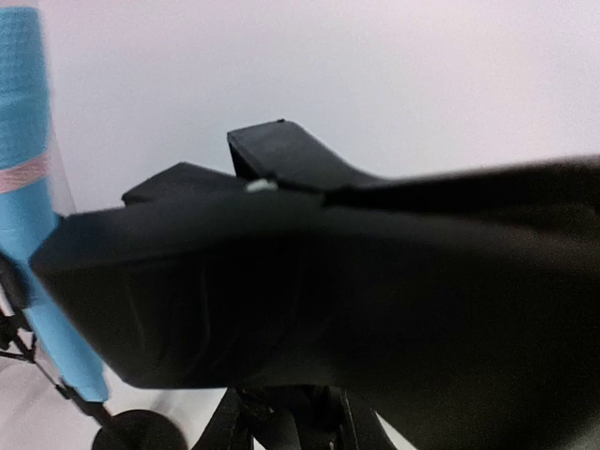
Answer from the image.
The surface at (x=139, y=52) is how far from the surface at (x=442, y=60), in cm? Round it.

~52 cm

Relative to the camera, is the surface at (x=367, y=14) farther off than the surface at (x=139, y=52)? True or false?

False

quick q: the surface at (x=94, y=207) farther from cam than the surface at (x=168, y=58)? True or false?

True

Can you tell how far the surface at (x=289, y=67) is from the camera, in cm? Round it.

~44 cm

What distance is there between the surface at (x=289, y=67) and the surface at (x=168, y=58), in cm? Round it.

~23 cm

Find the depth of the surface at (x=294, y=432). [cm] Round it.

~7 cm

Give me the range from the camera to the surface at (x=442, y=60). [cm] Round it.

~37 cm

